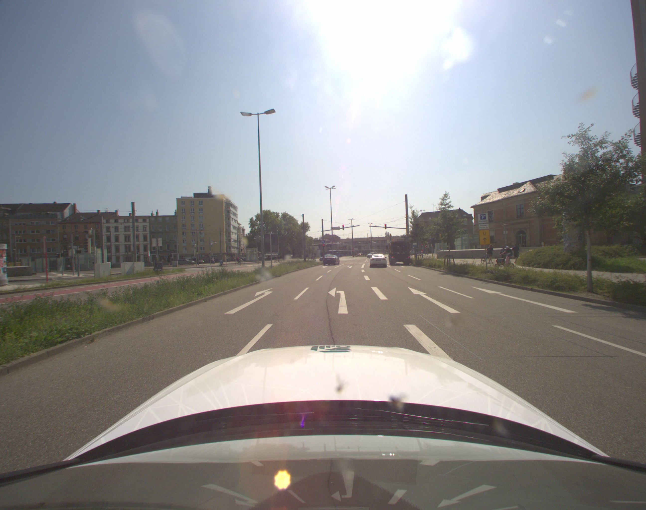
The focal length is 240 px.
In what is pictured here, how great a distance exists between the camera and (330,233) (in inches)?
1572

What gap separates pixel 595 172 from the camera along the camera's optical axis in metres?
7.86

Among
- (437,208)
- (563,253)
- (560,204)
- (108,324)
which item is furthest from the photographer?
(437,208)

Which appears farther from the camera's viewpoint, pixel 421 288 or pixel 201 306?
pixel 421 288

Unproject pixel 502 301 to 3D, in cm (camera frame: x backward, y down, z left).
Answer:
(-744, 147, -538)

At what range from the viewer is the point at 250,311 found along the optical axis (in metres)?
6.57

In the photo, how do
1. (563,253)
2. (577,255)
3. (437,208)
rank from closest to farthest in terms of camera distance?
1. (577,255)
2. (563,253)
3. (437,208)

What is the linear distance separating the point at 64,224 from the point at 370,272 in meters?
108

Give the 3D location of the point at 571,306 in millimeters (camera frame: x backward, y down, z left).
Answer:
(-6610, 1440, -6658)

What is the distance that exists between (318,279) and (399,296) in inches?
284

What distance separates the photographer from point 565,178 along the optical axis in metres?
7.87

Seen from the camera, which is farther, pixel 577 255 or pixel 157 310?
pixel 577 255

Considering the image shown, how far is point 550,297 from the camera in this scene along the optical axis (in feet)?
26.6

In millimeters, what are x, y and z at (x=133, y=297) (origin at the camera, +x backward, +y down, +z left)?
(-6703, 1216, 5390)

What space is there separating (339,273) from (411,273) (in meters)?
5.41

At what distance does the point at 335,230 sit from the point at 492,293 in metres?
31.8

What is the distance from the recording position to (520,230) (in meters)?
45.5

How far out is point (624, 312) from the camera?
19.3 ft

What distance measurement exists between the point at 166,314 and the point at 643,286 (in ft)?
43.2

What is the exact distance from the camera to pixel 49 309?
5.04 metres

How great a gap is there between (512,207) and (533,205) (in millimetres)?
46845

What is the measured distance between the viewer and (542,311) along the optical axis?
6164 millimetres

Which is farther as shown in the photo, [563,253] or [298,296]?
[563,253]
